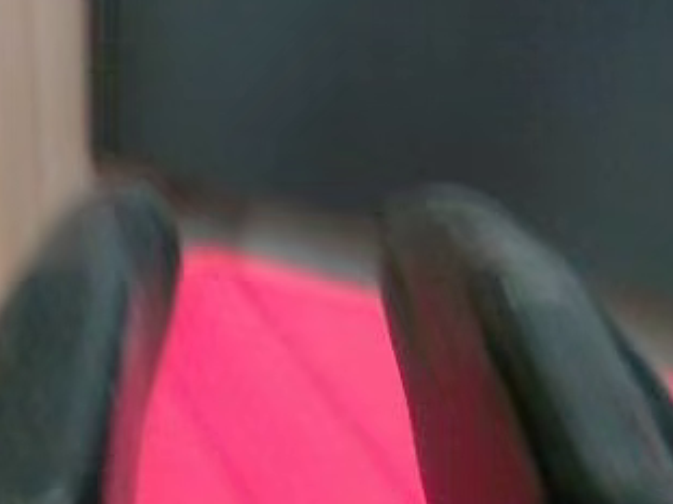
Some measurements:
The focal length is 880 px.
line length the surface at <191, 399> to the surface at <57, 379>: 0.24 meters
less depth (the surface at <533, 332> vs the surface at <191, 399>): the surface at <533, 332>
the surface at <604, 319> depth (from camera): 0.07 meters
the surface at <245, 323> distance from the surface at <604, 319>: 0.26 meters
